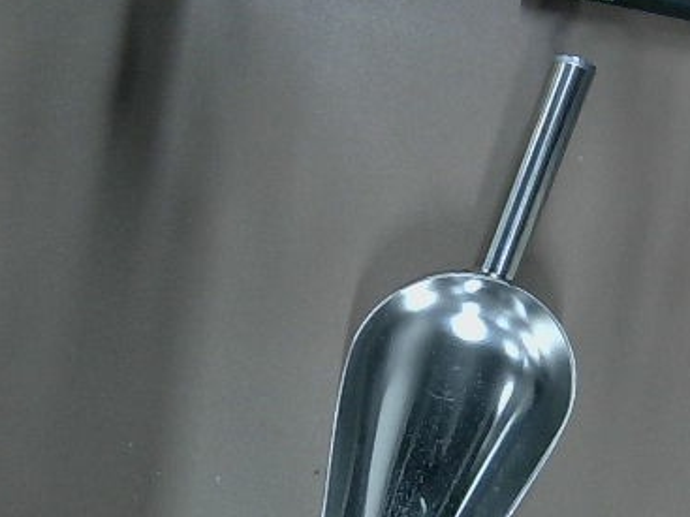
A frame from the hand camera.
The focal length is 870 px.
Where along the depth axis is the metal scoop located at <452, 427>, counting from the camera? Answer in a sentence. It's 37.8 cm away.
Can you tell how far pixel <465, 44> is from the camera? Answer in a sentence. It's roughly 40.9 cm from the lens.
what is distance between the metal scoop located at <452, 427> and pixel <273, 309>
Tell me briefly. About 9.7 cm apart.
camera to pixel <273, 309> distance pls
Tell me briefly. Estimated at 40.0 cm.
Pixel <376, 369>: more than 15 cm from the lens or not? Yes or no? Yes.
